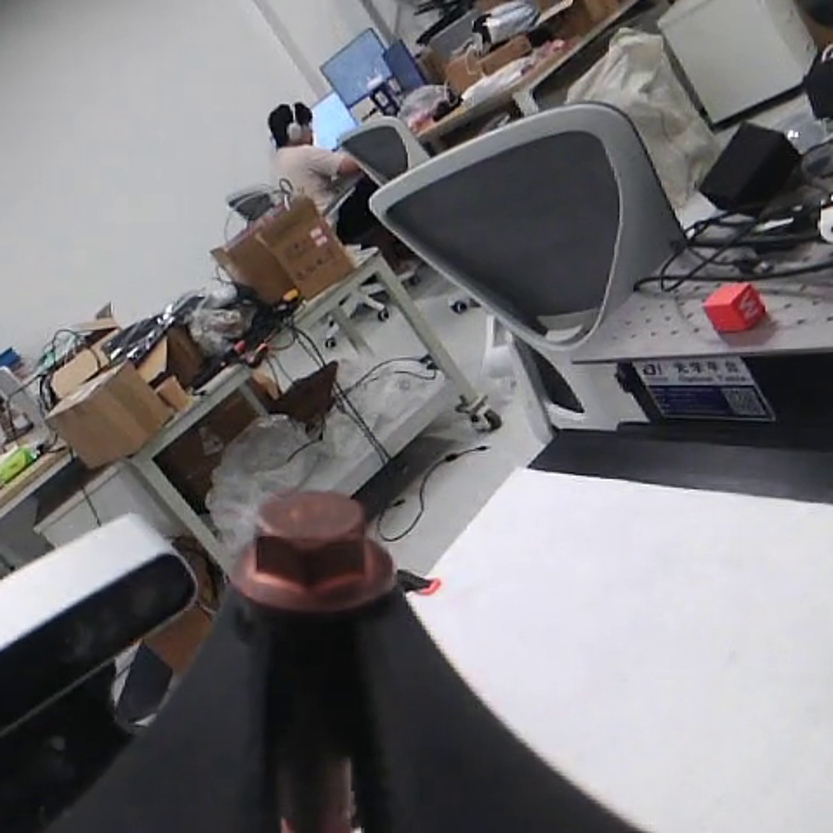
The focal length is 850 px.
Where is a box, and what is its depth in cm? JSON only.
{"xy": [115, 412], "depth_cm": 203.3}
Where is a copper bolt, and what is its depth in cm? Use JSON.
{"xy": [313, 563], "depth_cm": 9.6}
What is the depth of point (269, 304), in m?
2.336
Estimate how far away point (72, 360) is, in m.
2.420
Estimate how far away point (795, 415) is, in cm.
69.6
